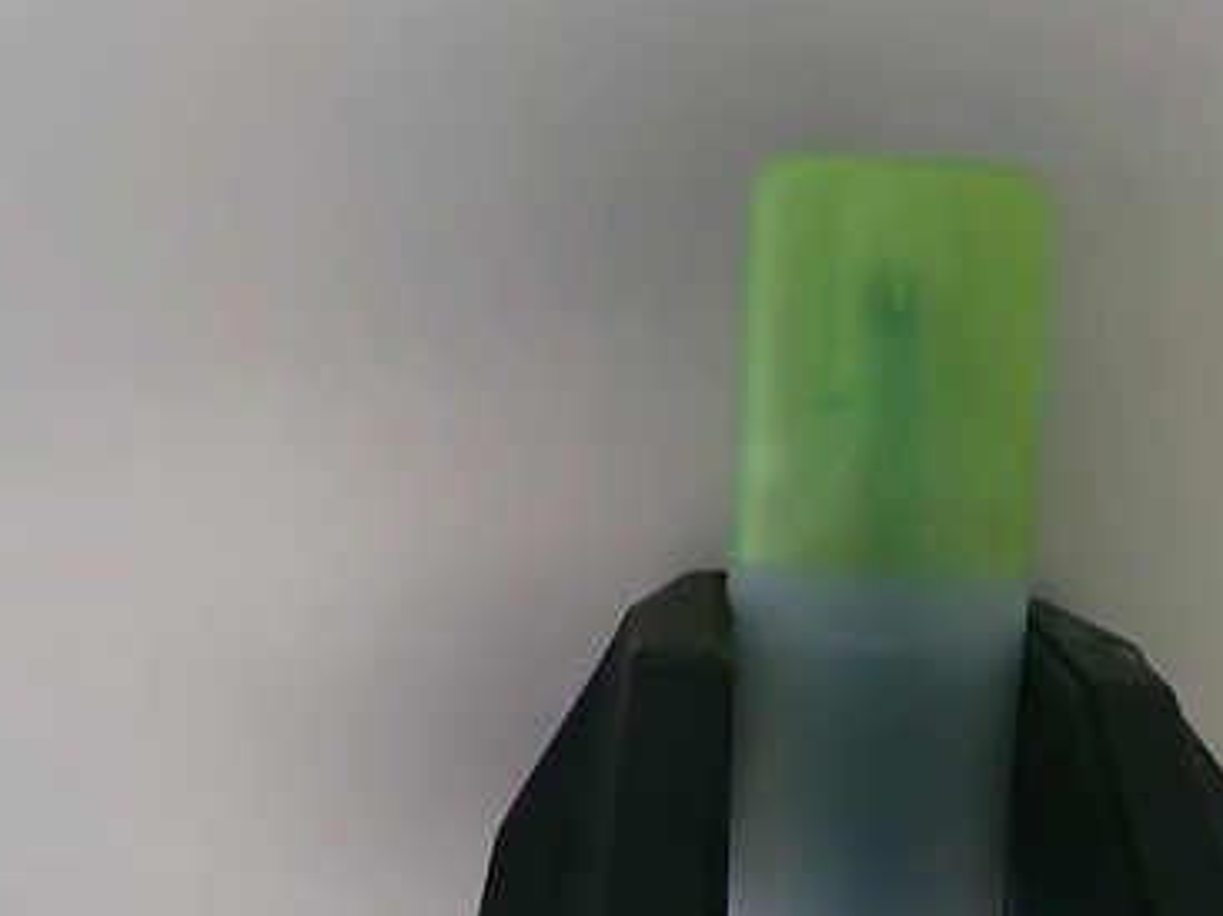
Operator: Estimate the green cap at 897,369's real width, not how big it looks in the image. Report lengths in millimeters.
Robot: Roughly 25 millimeters.
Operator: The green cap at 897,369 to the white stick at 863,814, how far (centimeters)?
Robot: Estimated: 3.7 centimeters.
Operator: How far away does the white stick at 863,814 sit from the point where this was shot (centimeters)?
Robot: Around 10.9 centimeters.
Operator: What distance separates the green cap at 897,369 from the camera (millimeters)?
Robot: Approximately 107 millimeters.
